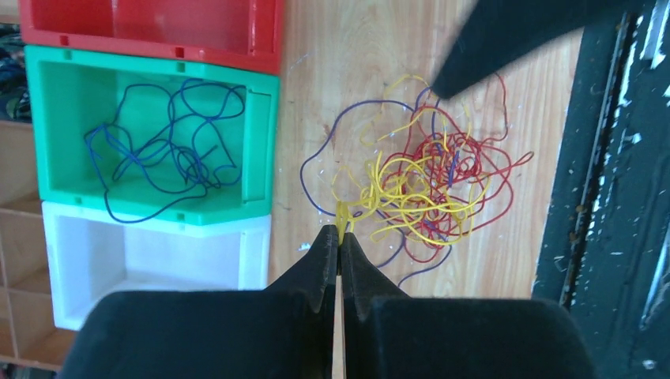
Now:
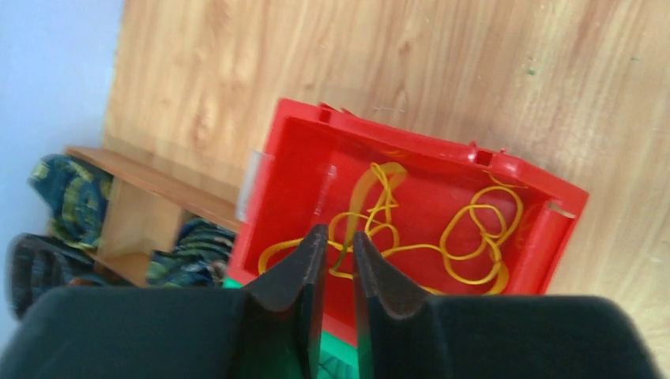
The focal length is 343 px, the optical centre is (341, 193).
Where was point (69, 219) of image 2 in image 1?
out of view
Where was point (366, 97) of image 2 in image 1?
out of view
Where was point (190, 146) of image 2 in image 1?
out of view
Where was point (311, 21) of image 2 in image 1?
out of view
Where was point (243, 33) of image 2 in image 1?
out of view
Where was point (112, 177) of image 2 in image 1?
out of view
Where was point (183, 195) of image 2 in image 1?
out of view
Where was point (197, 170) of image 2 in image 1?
out of view
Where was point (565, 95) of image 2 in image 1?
out of view
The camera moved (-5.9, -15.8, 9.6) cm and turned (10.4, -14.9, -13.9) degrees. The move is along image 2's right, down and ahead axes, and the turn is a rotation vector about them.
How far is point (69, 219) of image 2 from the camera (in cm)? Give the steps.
Same point in image 1: out of view, so can't triangulate
Depth by eye ≈ 33.8 cm
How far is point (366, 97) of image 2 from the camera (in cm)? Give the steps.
Same point in image 1: out of view, so can't triangulate
Depth by eye ≈ 26.7 cm
